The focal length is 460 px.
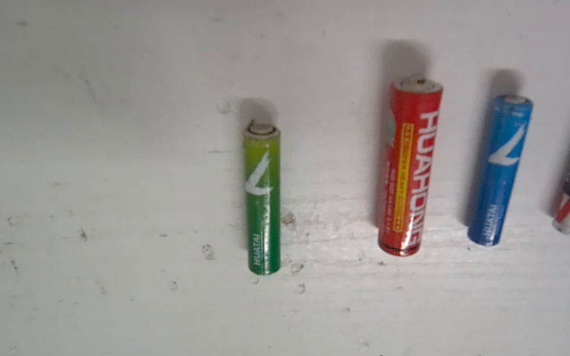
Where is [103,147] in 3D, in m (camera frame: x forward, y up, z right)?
(0.131, 0.007, -0.049)

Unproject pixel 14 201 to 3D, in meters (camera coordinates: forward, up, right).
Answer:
(0.137, -0.007, -0.076)

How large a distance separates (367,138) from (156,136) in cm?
5.9

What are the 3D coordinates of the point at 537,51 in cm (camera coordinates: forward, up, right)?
(12.3, 3.2, 7.0)

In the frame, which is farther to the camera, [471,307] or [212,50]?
[471,307]

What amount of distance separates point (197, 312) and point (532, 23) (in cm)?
13.1

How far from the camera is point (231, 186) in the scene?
137 mm

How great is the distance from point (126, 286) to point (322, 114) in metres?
0.082

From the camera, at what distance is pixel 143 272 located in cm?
14.8

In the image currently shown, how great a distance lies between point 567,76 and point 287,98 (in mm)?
80

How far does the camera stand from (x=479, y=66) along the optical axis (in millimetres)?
124

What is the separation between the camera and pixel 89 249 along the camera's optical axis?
0.144 m

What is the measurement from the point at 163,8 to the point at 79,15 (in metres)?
0.020

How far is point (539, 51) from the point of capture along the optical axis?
0.123 meters

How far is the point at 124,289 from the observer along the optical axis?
151 mm

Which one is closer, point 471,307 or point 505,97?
point 505,97

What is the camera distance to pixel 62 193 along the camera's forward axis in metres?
0.136

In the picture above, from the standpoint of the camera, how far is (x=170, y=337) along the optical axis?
0.525 ft

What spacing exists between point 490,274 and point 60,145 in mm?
141

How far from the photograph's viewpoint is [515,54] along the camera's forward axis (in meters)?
0.123

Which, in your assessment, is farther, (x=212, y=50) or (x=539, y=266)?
(x=539, y=266)
